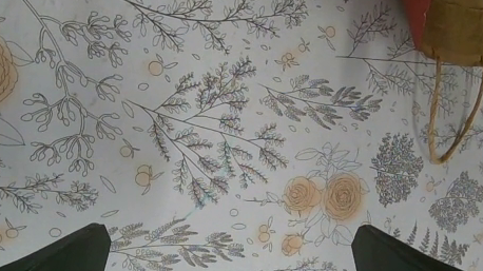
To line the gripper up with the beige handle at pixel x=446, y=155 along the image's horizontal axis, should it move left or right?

right

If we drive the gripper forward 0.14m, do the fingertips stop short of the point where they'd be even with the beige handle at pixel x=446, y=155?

yes

